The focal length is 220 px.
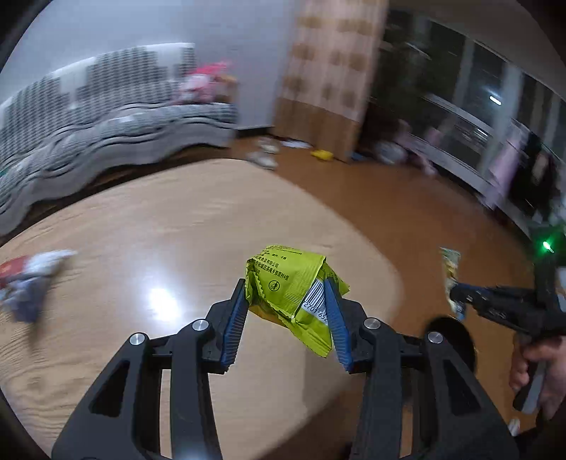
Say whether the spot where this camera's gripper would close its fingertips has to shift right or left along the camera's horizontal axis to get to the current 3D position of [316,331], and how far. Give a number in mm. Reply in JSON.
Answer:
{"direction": "right", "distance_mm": 19}

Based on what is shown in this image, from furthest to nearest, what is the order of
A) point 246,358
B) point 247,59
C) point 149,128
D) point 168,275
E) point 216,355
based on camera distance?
1. point 247,59
2. point 149,128
3. point 168,275
4. point 246,358
5. point 216,355

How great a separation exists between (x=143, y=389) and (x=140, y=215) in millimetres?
363

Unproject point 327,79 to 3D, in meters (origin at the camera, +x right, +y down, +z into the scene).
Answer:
(0.387, -1.332, 1.561)

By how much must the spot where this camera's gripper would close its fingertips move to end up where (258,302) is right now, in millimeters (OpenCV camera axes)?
(-15, 9, -6)

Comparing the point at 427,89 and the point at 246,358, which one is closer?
the point at 246,358

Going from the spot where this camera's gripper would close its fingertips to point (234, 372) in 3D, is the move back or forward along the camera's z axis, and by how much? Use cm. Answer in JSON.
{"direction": "forward", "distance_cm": 4.6}

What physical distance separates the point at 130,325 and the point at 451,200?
256.0 centimetres

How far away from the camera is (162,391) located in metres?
0.142

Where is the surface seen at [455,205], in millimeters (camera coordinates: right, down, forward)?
(1748, -244, 1699)

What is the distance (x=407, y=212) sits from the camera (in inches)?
53.93

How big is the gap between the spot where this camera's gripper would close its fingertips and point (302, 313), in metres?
0.022

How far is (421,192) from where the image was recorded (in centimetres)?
172.5

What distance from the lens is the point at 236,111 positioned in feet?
3.306

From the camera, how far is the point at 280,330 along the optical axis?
22.2 centimetres

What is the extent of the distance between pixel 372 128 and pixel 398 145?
381 mm

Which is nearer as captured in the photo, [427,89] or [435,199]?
[435,199]

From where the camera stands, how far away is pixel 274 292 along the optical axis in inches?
4.86

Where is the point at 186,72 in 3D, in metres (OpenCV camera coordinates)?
(-0.653, -1.053, 1.059)

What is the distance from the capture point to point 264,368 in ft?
0.608

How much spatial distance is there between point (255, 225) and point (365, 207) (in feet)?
3.684

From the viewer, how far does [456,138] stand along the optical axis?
2052mm

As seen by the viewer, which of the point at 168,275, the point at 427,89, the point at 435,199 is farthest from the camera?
the point at 427,89

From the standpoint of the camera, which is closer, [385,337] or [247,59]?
[385,337]

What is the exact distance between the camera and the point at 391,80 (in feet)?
5.478

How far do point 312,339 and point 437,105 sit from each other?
3.260 meters

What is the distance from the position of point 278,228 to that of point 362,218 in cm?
98.5
